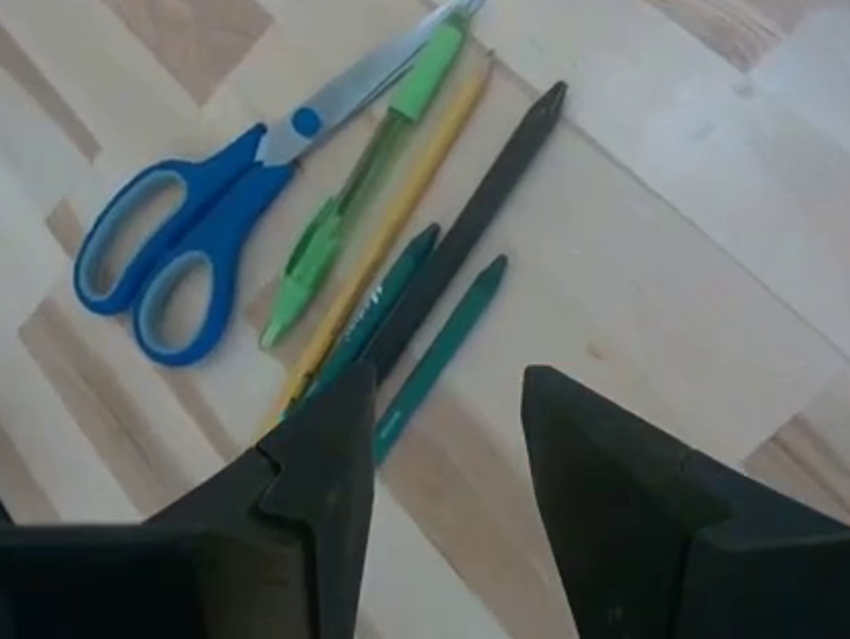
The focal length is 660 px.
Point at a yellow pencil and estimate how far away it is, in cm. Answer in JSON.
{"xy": [460, 108], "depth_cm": 23.1}
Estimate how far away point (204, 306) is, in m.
0.262
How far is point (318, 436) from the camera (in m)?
0.078
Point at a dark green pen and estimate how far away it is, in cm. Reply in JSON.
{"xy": [482, 289], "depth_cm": 22.4}
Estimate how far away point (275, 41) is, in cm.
26.1
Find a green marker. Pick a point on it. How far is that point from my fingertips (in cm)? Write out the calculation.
Where the fingertips would meet: pixel (452, 391), depth ≈ 10.9 cm
Green marker: pixel (330, 228), depth ≈ 24.1 cm
Forward = object depth - fingertip depth = 24.1 - 10.9 = 13.2 cm
Right of the fingertips ≈ -3.2 cm
Down from the fingertips ≈ -3.6 cm
Total distance = sqrt(forward^2 + right^2 + down^2) = sqrt(13.2^2 + (-3.2)^2 + (-3.6)^2) = 14.1 cm
